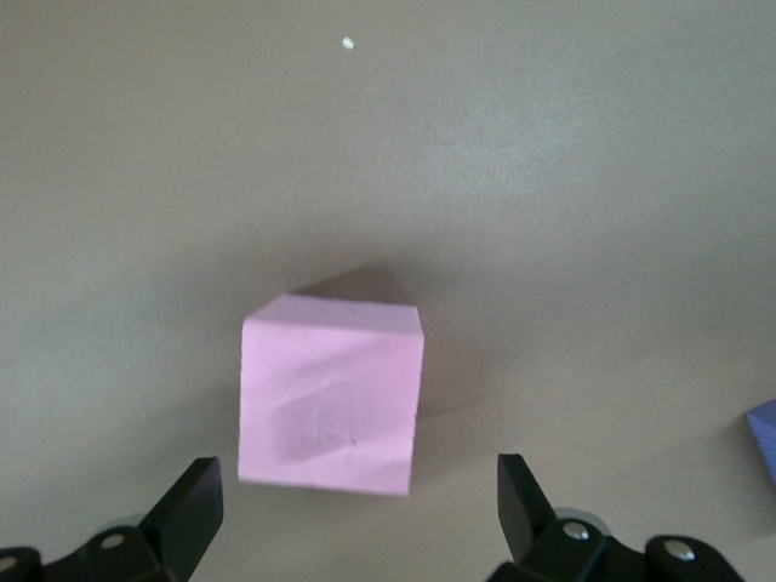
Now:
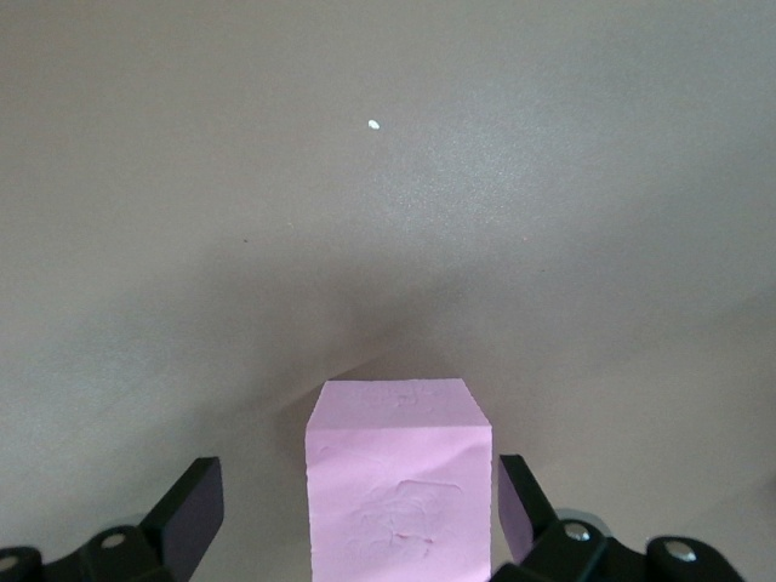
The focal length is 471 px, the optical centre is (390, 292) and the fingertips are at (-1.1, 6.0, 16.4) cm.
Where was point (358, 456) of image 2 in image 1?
[292, 352]
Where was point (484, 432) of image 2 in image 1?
[417, 342]
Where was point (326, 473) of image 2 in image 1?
[260, 365]
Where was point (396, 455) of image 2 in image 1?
[329, 354]
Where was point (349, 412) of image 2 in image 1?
[293, 314]
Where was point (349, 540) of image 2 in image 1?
[277, 432]
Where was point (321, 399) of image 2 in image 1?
[273, 305]
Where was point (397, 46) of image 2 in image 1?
out of view
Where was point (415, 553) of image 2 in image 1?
[339, 452]
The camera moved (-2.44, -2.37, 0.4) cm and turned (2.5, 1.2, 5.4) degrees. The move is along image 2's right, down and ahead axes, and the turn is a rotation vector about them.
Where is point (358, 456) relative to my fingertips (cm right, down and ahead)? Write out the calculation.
Match in image 1: (292, 352)
Lens distortion: small
Corrected for the turn = (292, 352) rotated by (-2.5, -1.2, -5.4) degrees = (288, 383)
Disparity in y = 383 − 456 = -73 px
Pixels from centre = 383 − 292 = 91 px
Depth = (focal length × move down − pixels from centre × move ahead) ÷ disparity = (471 × (-2.37) − 91 × 0.4) ÷ (-73) = (-1116.27 − 36.4) ÷ (-73) = -1152.67 ÷ (-73) = 15.8 cm
Right of the camera = (x − centre x) × depth ÷ focal length = (358 − 390) × 15.8 ÷ 471 = -1.1 cm
Down from the camera = (y − centre y) × depth ÷ focal length = (456 − 292) × 15.8 ÷ 471 = 5.5 cm
From the fingertips = (right, down, depth) − fingertips = (-1.1, 5.5, 15.8) − (-1.1, 6.0, 16.4) = (0.0, -0.5, -0.6) cm
Between the fingers? yes
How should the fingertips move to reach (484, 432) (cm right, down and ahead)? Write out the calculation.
Match in image 1: (417, 342)
Lens distortion: small
Corrected for the turn = (417, 342) rotated by (-2.5, -1.2, -5.4) degrees = (413, 360)
Disparity in y = 360 − 432 = -72 px
Pixels from centre = 360 − 292 = 68 px
Depth = (focal length × move down − pixels from centre × move ahead) ÷ disparity = (471 × (-2.37) − 68 × 0.4) ÷ (-72) = (-1116.27 − 27.2) ÷ (-72) = -1143.47 ÷ (-72) = 15.9 cm
Right of the camera = (x − centre x) × depth ÷ focal length = (484 − 390) × 15.9 ÷ 471 = 3.2 cm
Down from the camera = (y − centre y) × depth ÷ focal length = (432 − 292) × 15.9 ÷ 471 = 4.7 cm
From the fingertips = (right, down, depth) − fingertips = (3.2, 4.7, 15.9) − (-1.1, 6.0, 16.4) = (4.3, -1.3, -0.5) cm
Between the fingers? maybe
